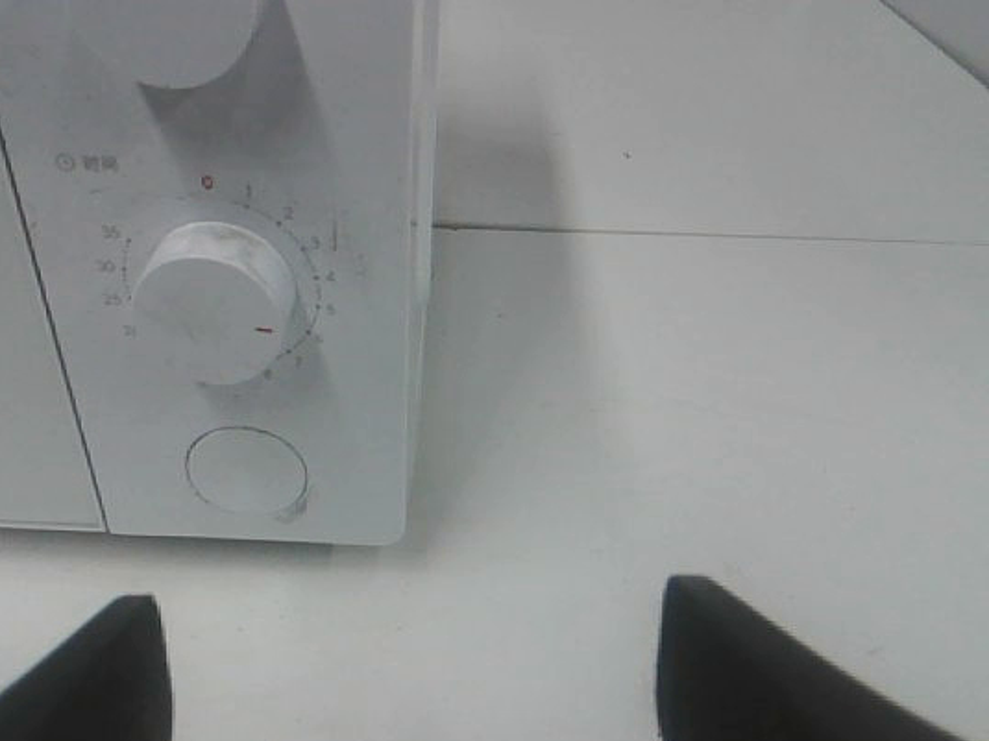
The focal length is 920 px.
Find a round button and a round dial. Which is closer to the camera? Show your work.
Round button: pixel (243, 470), depth: about 26.2 cm
Round dial: pixel (215, 291), depth: about 20.9 cm
Comparison: 20.9 < 26.2
Closer: round dial
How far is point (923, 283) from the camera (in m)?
0.47
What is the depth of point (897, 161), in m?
0.59
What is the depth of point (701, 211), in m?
0.52
